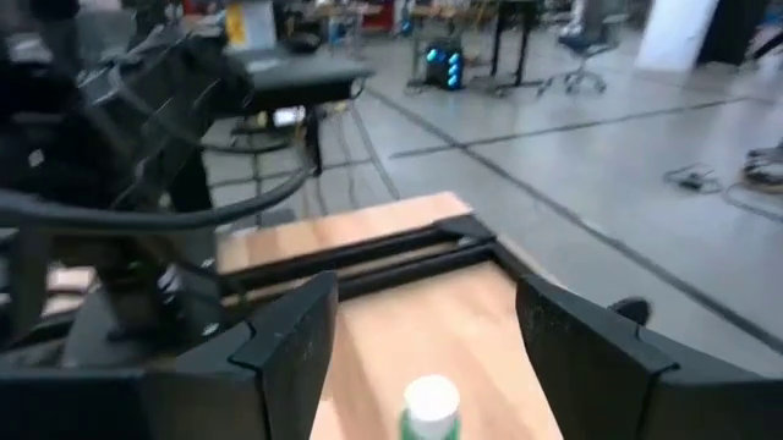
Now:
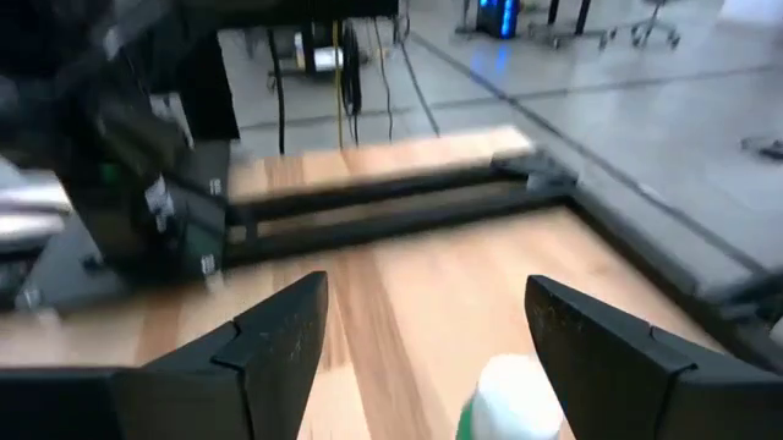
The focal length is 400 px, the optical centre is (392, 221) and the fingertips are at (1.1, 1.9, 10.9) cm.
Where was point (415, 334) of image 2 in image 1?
[377, 374]
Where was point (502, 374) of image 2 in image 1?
[425, 392]
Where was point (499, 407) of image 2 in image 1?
[424, 416]
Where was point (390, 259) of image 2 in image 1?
[354, 316]
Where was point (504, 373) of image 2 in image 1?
[426, 391]
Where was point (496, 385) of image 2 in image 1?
[420, 400]
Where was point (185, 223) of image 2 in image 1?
[189, 297]
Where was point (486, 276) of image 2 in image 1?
[429, 323]
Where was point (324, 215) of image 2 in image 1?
[299, 281]
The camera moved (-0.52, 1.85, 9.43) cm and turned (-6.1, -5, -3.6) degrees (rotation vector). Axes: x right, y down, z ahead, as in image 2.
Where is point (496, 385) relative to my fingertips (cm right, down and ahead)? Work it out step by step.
In image 1: (420, 400)
Lens distortion: small
Corrected for the turn = (420, 400) rotated by (6.1, 5, 3.6) degrees = (444, 355)
Parallax in x = 444 - 496 = -52 px
Pixels from centre = 444 - 392 = 52 px
Depth = (focal length * move right - pixels from centre * move ahead) / parallax = (400 * (-0.52) - 52 * 9.43) / (-52) = (-208 - 490.36) / (-52) = -698.36 / (-52) = 13.4 cm
Right of the camera = (x - centre x) * depth / focal length = (496 - 392) * 13.4 / 400 = 3.5 cm
Down from the camera = (y - centre y) * depth / focal length = (385 - 221) * 13.4 / 400 = 5.5 cm
Offset = (right, down, depth) - fingertips = (3.5, 5.5, 13.4) - (1.1, 1.9, 10.9) = (2.4, 3.6, 2.5) cm
Between the fingers? no
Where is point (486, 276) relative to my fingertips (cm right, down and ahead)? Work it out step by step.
In image 1: (429, 323)
Lens distortion: small
Corrected for the turn = (429, 323) rotated by (6.1, 5, 3.6) degrees = (458, 283)
Parallax in x = 458 - 486 = -28 px
Pixels from centre = 458 - 392 = 66 px
Depth = (focal length * move right - pixels from centre * move ahead) / parallax = (400 * (-0.52) - 66 * 9.43) / (-28) = (-208 - 622.38) / (-28) = -830.38 / (-28) = 29.7 cm
Right of the camera = (x - centre x) * depth / focal length = (486 - 392) * 29.7 / 400 = 7.0 cm
Down from the camera = (y - centre y) * depth / focal length = (276 - 221) * 29.7 / 400 = 4.1 cm
Offset = (right, down, depth) - fingertips = (7.0, 4.1, 29.7) - (1.1, 1.9, 10.9) = (5.9, 2.2, 18.8) cm
Between the fingers? no
